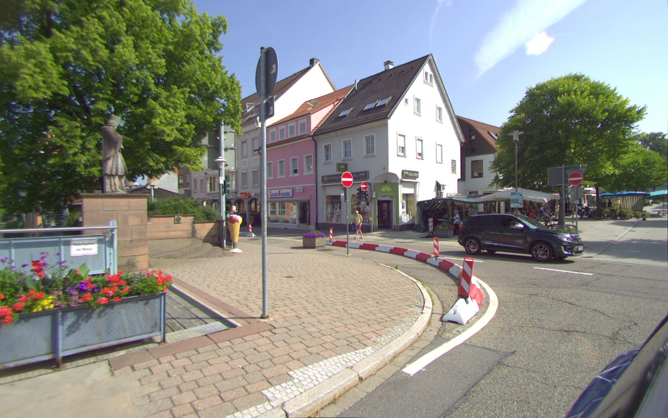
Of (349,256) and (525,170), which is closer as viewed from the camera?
(349,256)

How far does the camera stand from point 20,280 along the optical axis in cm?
586

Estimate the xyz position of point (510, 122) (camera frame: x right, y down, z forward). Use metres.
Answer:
(11.16, -4.90, 21.34)

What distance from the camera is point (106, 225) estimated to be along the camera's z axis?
6.98 meters

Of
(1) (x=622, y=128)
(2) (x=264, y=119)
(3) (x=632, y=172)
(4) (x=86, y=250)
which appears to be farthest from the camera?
(3) (x=632, y=172)

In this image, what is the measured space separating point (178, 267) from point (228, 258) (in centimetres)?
279

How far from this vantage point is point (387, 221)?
28376 millimetres

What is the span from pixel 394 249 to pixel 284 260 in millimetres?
5410

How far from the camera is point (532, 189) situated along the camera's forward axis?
76.8ft

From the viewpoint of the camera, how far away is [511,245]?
12.5 metres

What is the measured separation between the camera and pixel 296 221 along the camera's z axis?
31.3 meters

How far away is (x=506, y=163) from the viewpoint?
76.1ft

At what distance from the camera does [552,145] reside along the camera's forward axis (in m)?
20.2

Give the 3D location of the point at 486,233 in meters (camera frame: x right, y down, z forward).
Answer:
(5.97, 1.06, 13.16)

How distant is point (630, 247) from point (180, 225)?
19696 millimetres

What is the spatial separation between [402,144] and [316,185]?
803cm

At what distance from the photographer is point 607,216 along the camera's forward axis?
33.1 metres

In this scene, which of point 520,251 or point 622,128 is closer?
point 520,251

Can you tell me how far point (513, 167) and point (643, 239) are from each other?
755 centimetres

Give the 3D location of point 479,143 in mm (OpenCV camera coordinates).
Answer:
(14667, -5794, 33661)

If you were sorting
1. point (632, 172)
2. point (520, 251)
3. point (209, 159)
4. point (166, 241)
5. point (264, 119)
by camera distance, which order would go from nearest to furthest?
1. point (264, 119)
2. point (520, 251)
3. point (166, 241)
4. point (209, 159)
5. point (632, 172)

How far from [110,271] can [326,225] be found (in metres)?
21.7

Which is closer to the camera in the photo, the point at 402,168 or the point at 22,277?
the point at 22,277
